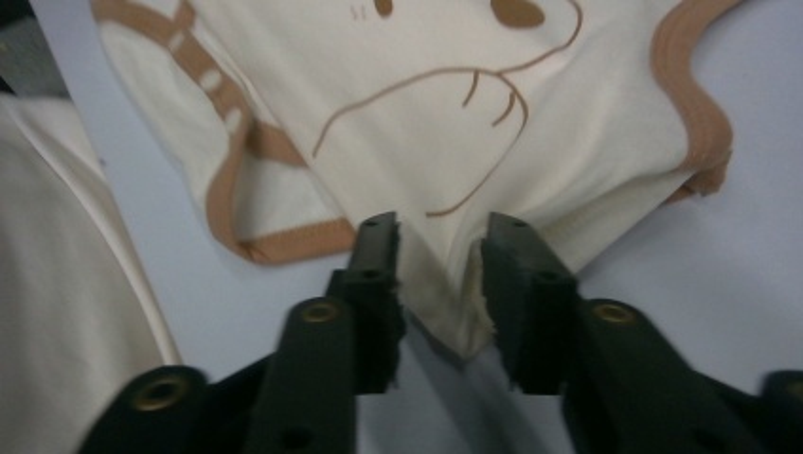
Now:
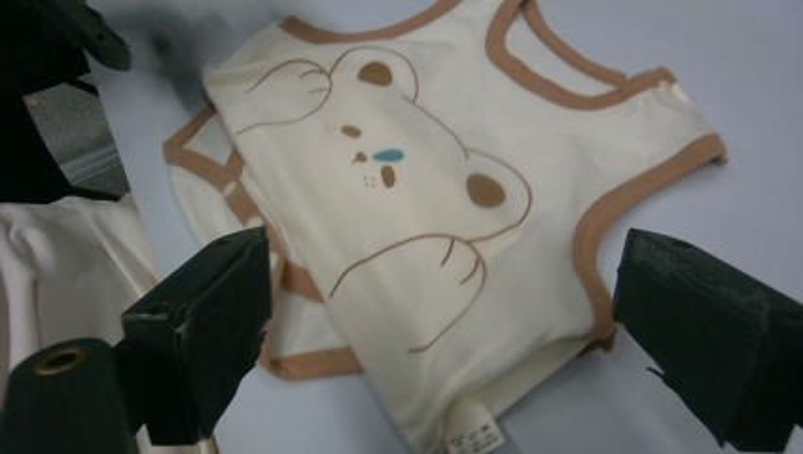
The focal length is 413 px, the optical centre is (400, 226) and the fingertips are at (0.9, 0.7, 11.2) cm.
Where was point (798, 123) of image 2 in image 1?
out of view
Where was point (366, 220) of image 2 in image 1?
[357, 58]
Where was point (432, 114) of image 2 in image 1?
out of view
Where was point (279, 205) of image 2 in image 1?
[240, 53]
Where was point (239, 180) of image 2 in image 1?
[189, 32]
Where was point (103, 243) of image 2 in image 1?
[33, 138]
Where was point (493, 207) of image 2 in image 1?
[530, 27]
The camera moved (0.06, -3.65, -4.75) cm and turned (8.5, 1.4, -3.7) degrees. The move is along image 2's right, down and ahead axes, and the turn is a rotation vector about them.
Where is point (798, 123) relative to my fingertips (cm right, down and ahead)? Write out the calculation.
Same point in image 1: out of view, so can't triangulate
Depth: about 21.5 cm
Right of the camera: about 20.9 cm
Down from the camera: about -5.4 cm
Offset = (right, down, depth) - fingertips = (20.9, -5.4, 21.5) - (0.9, 0.7, 11.2) = (20.0, -6.1, 10.3) cm
Would the fingertips close on that exact spot? no
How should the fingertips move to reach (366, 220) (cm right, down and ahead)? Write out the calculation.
Same point in image 1: (357, 58)
Lens distortion: small
Without the rotation = (357, 58) rotated by (-8.5, -1.4, 3.7) degrees = (358, 123)
Shift in y = 123 - 220 = -97 px
Pixels from centre = 123 - 226 = -103 px
Depth = (focal length * move down - pixels from centre * move ahead) / shift = (413 * (-3.65) - (-103) * (-4.75)) / (-97) = (-1507.45 - 489.25) / (-97) = -1996.7 / (-97) = 20.6 cm
Right of the camera = (x - centre x) * depth / focal length = (366 - 400) * 20.6 / 413 = -1.7 cm
Down from the camera = (y - centre y) * depth / focal length = (220 - 226) * 20.6 / 413 = -0.3 cm
Offset = (right, down, depth) - fingertips = (-1.7, -0.3, 20.6) - (0.9, 0.7, 11.2) = (-2.6, -1.0, 9.4) cm
Would the fingertips close on that exact spot? no
